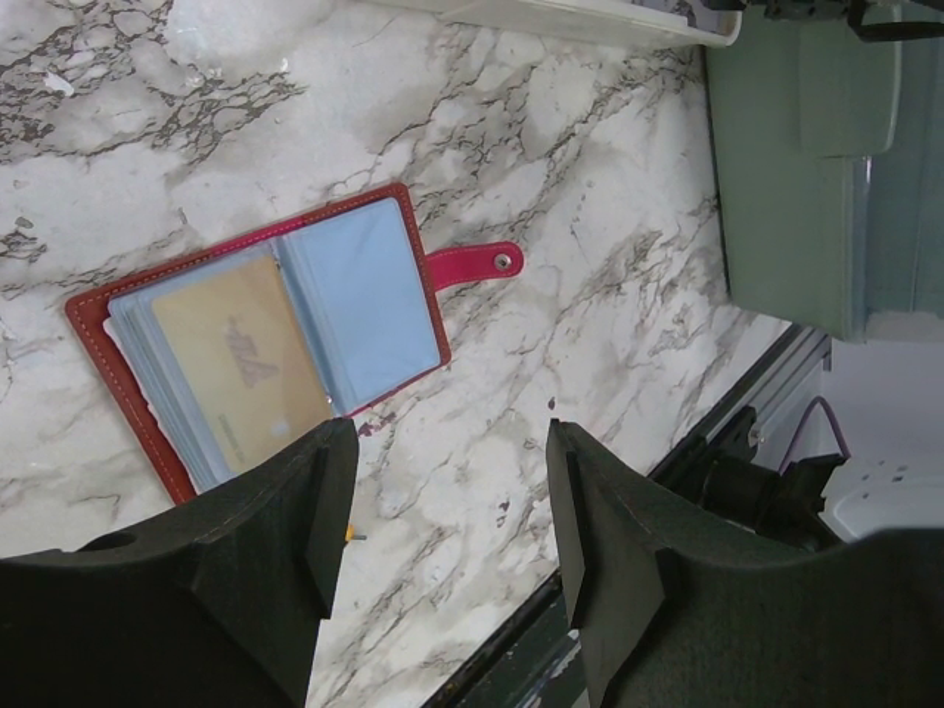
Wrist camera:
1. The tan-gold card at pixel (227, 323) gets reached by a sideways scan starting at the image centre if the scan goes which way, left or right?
left
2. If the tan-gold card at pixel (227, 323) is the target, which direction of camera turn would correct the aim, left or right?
left
